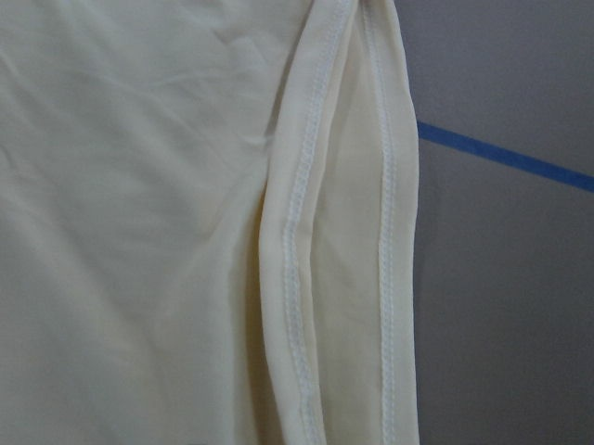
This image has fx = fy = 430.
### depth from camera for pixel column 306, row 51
9.1 in

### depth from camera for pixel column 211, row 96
8.4 in

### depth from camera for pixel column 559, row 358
8.5 in

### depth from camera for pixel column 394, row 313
7.9 in

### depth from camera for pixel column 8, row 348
6.6 in

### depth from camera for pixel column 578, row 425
8.3 in

